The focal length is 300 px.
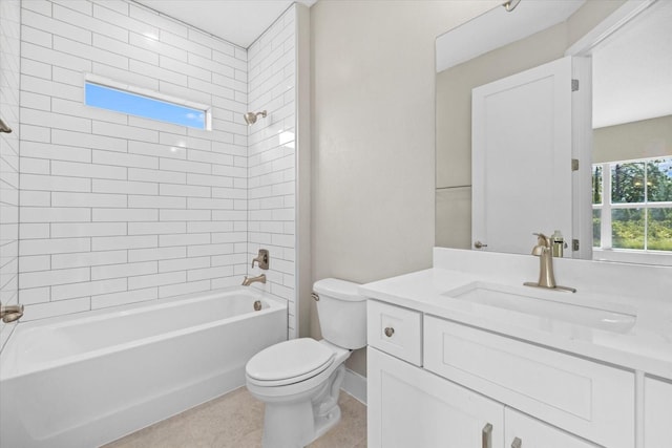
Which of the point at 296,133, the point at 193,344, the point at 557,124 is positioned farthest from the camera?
the point at 296,133

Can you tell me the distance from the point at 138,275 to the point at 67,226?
21.9 inches

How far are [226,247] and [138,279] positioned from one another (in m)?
0.72

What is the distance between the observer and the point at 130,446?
157cm

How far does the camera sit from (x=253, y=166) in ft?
9.23

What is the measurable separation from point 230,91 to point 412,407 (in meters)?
2.86

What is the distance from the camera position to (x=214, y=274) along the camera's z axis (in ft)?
8.87

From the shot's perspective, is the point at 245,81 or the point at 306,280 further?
the point at 245,81

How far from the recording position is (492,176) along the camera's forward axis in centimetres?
132

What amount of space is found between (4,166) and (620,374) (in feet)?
8.26

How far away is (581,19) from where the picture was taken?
3.55 feet

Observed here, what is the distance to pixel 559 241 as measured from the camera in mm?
1128

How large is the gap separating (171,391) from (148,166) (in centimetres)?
163

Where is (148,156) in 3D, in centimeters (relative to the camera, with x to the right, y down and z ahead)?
(-147, -53, 235)

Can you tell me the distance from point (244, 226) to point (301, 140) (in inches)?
43.6

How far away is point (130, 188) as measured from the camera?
2.27 m

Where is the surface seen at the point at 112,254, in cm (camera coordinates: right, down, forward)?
(-164, 22, 220)

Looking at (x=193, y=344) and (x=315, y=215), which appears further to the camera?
(x=315, y=215)

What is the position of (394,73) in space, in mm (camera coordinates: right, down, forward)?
(331, -853, 1703)

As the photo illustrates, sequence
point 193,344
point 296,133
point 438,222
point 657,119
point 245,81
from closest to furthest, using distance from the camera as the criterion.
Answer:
point 657,119 → point 438,222 → point 193,344 → point 296,133 → point 245,81

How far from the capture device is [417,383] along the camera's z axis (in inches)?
37.0

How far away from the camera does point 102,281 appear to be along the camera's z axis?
7.08 feet

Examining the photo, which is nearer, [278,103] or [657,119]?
[657,119]
